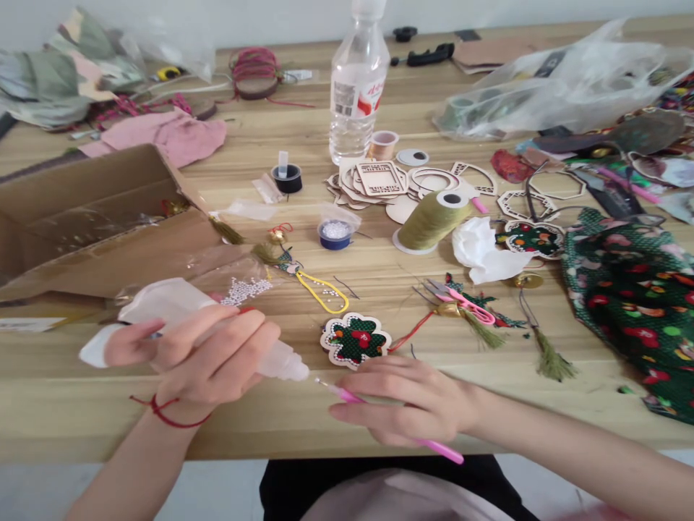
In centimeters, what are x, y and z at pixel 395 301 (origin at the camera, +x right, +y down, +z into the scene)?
(6.0, 7.1, 30.0)

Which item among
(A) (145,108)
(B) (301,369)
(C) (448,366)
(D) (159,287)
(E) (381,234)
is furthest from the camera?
(A) (145,108)

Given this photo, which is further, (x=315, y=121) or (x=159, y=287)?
(x=315, y=121)

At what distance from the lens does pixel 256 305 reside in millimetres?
282

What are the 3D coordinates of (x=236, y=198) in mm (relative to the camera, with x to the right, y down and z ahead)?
(-189, -139, 365)

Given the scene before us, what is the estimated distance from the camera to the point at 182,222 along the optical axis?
0.184 meters

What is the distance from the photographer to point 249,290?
11.45 inches

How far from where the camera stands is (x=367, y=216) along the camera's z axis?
36.1 cm

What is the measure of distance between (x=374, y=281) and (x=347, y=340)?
0.104 metres

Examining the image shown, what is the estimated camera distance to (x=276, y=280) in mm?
300

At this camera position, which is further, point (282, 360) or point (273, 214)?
point (273, 214)

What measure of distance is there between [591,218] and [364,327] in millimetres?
319

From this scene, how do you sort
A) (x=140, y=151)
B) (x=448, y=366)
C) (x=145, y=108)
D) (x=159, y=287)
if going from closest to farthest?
(x=159, y=287), (x=140, y=151), (x=448, y=366), (x=145, y=108)

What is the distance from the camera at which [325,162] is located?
1.386ft

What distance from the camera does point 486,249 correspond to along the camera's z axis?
33.0 cm

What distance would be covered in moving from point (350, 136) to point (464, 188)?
210 millimetres

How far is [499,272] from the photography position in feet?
1.016

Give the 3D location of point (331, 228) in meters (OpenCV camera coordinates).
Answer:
(-0.022, -0.056, 0.300)

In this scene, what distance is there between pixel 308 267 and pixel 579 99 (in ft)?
1.706

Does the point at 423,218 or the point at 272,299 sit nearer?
the point at 423,218

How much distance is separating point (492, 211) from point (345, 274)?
0.265m

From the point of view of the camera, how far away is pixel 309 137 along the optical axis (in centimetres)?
44.9

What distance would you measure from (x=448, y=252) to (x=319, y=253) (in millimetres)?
185
